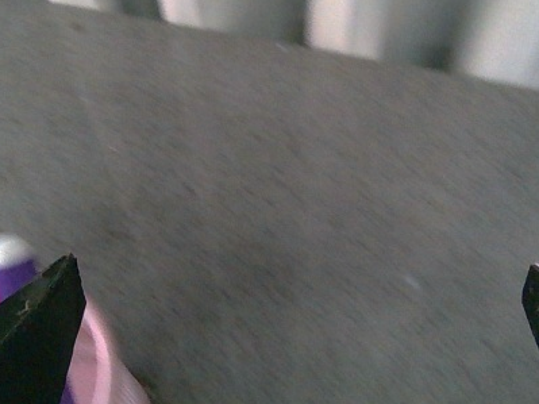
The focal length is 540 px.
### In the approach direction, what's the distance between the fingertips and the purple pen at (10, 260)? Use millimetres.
66 millimetres

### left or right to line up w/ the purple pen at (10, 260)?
Left

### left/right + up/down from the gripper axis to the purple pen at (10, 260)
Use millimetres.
Left by 91 millimetres, then down by 55 millimetres

